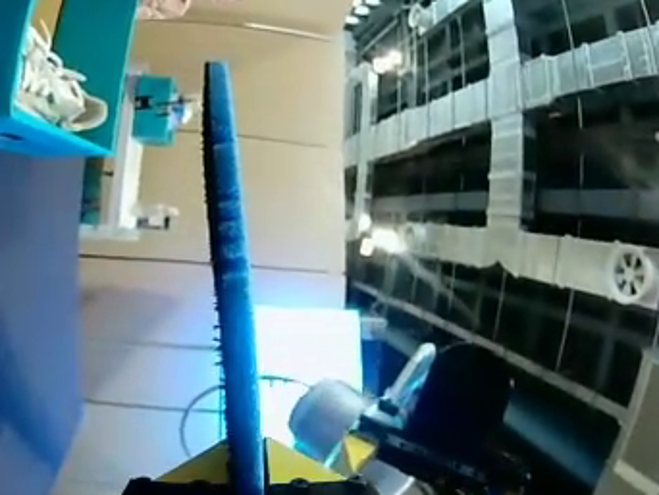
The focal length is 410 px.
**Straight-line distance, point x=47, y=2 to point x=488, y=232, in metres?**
4.47 meters.

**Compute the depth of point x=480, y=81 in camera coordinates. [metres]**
4.30 meters.

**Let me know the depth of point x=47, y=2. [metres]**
0.43 meters.

